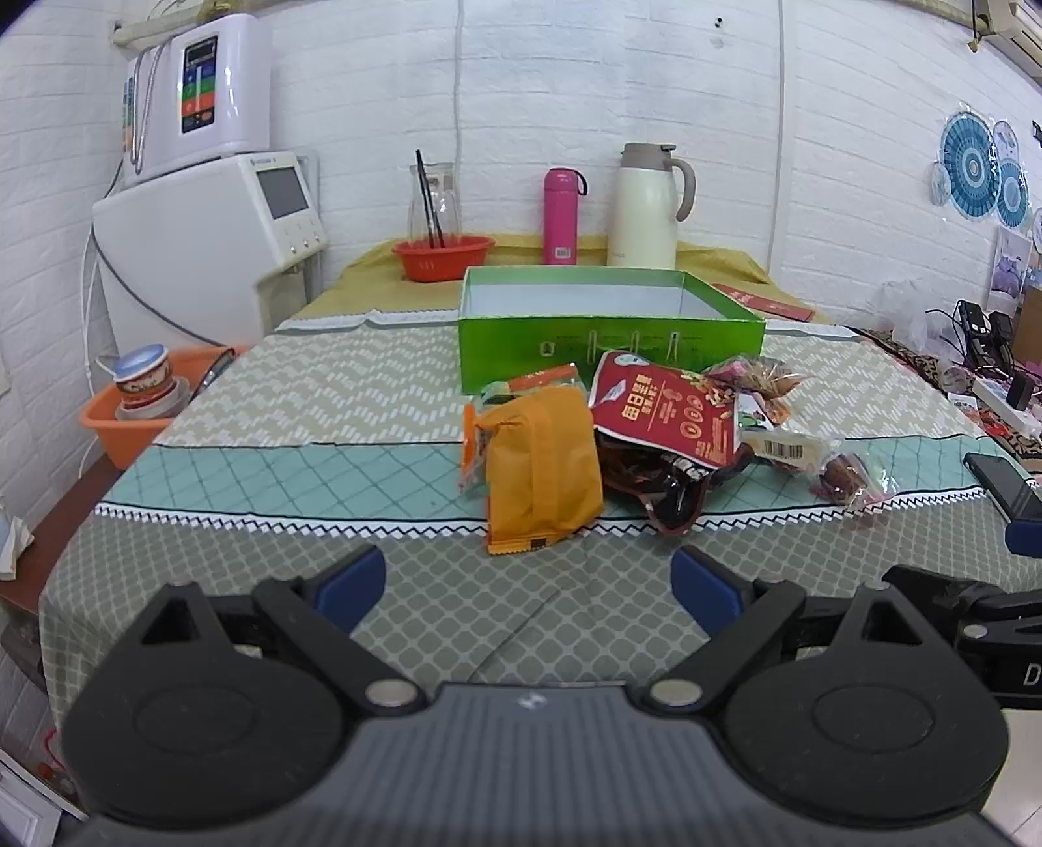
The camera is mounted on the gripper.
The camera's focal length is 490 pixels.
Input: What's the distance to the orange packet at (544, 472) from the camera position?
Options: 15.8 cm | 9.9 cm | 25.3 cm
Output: 25.3 cm
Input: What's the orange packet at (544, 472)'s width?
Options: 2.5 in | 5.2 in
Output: 2.5 in
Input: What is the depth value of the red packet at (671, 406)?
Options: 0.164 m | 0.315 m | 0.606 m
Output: 0.315 m
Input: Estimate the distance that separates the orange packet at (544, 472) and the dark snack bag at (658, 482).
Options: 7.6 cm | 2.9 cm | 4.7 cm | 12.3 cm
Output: 7.6 cm
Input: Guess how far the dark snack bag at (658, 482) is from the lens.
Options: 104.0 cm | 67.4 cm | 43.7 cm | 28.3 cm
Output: 28.3 cm
